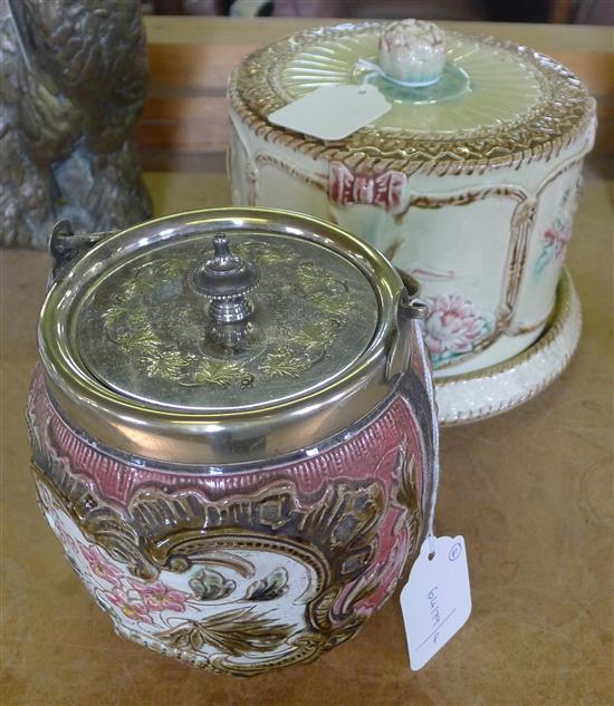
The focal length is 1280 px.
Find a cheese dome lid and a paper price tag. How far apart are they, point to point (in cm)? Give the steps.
Cheese dome lid: pixel (421, 94), depth ≈ 58.1 cm
Paper price tag: pixel (435, 598), depth ≈ 51.2 cm
Offset in the image plane ≈ 21.6 cm
Depth offset = 58.1 − 51.2 = 6.9 cm
Total distance = √(offset in the image plane² + depth offset²) = √(21.6² + 6.9²) = 22.7 cm
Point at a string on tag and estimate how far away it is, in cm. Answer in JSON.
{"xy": [434, 432], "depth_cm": 47.3}
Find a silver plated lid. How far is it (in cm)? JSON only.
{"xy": [223, 336], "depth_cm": 44.4}
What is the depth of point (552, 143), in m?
0.55
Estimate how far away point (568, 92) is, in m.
0.59
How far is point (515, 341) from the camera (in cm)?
62.3
